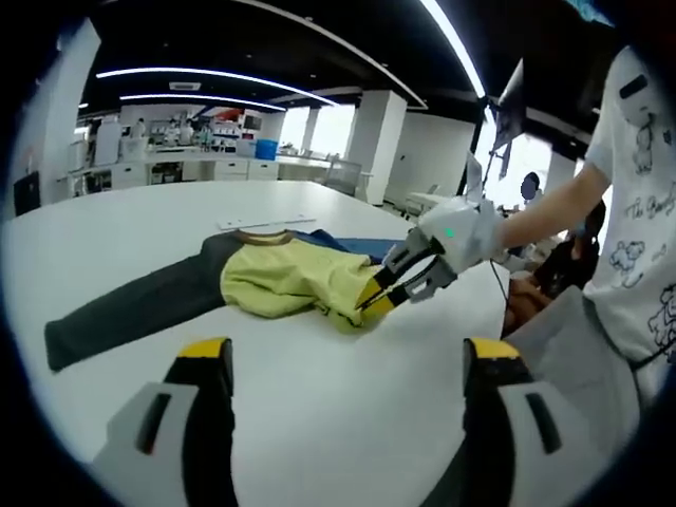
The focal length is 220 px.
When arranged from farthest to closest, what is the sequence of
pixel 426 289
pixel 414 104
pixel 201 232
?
pixel 414 104 > pixel 201 232 > pixel 426 289

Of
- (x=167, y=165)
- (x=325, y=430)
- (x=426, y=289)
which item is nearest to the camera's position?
(x=325, y=430)

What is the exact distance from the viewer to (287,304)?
0.288m

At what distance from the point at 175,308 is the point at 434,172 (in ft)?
17.583

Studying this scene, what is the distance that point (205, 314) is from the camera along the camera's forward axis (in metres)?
0.237

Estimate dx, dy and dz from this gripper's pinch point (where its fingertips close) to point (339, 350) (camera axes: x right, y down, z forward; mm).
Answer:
(-6, 72, 125)

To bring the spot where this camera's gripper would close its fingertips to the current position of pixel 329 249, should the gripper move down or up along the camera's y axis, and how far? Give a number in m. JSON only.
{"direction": "up", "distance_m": 0.047}

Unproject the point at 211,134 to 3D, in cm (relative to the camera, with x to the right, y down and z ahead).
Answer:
(-356.9, -300.2, 454.2)

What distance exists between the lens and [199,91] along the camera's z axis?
4.007 m

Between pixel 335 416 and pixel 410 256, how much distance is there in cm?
20.2

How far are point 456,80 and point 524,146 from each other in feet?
5.912

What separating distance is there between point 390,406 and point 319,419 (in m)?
0.075

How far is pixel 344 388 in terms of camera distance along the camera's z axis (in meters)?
0.200

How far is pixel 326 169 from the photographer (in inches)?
127.13

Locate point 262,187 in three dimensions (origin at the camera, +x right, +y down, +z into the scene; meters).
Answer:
(-0.389, -0.281, 0.953)

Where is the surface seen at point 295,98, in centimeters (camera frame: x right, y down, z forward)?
(-153.0, -443.9, 542.4)

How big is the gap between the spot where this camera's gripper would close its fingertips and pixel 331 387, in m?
0.119

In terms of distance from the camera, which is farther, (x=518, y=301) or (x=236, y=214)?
(x=518, y=301)

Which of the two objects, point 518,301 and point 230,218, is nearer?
point 230,218

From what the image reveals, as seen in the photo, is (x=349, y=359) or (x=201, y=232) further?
(x=201, y=232)

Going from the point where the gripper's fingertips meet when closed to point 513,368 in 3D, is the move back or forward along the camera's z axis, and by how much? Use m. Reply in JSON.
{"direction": "back", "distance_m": 0.060}

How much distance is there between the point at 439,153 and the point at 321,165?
2995 mm

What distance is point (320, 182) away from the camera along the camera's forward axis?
3.106 metres

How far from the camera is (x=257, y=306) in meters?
0.269

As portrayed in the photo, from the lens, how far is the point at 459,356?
0.267m

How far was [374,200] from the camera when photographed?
15.997 ft

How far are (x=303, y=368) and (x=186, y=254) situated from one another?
0.308 meters
